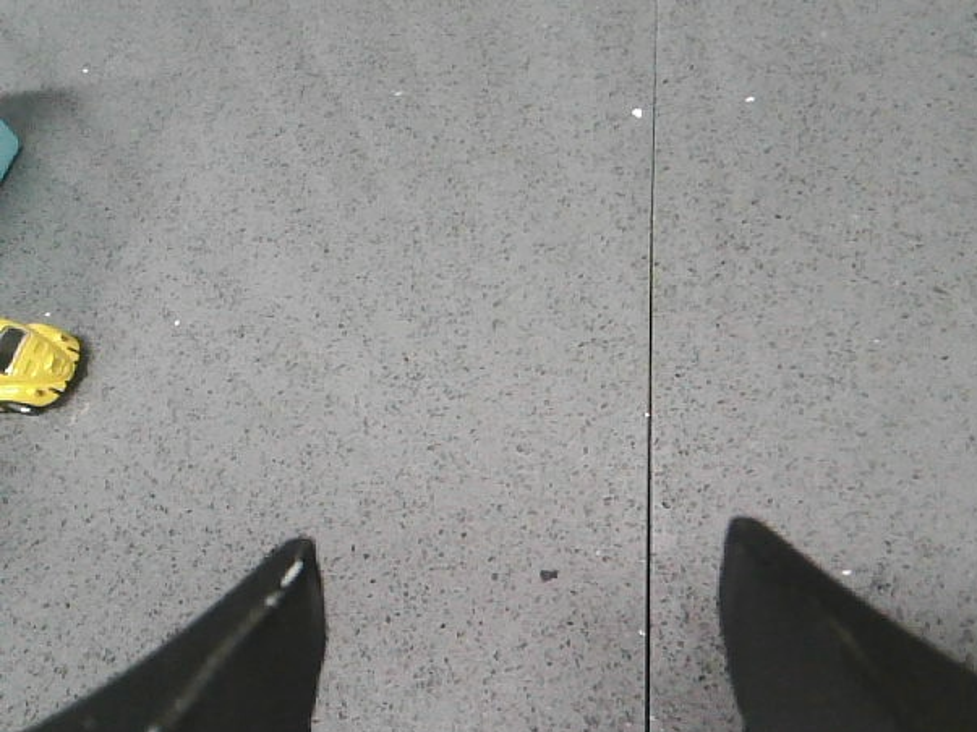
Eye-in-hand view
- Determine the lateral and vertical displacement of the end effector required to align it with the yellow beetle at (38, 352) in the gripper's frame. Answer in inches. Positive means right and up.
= -9.7, -2.5
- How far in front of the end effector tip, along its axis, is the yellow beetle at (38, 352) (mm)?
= 284
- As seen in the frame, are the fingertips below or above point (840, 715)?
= above
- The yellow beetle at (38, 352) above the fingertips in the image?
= yes
